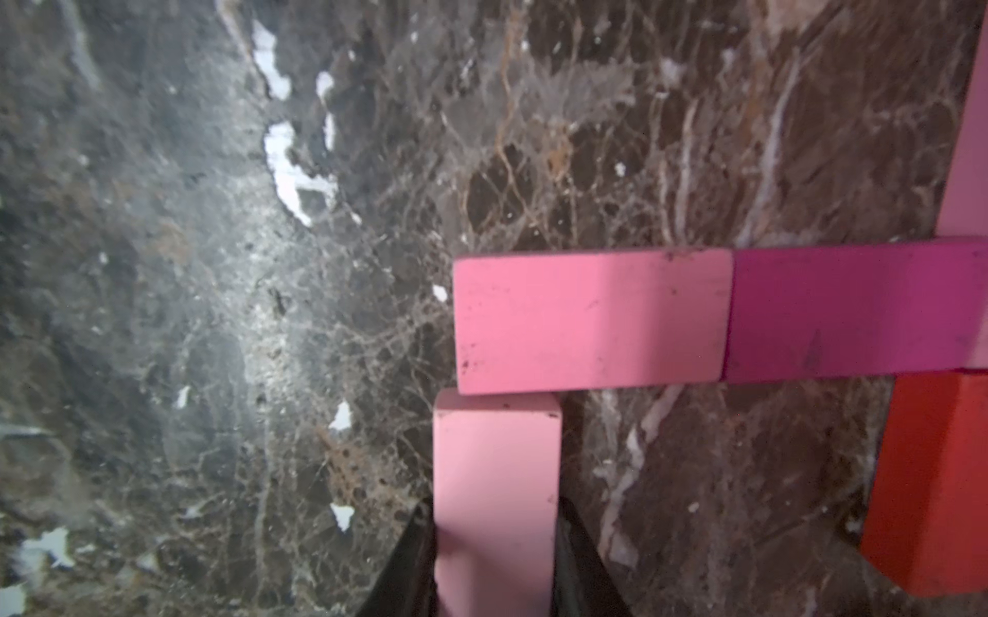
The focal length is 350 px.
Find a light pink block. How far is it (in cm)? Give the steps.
Pixel: (498, 465)
Edges: (432, 502), (558, 507)
Span in pixels = sqrt((558 - 432)^2 + (507 - 502)^2) = 126 px
True span: about 3.0 cm
Depth = focal length * true span / span in pixels = 350 * 3.0 / 126 = 8.3 cm
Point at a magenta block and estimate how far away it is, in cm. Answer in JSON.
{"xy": [856, 315], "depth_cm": 7.8}
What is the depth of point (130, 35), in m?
0.073
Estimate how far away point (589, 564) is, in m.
0.069
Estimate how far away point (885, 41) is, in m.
0.081
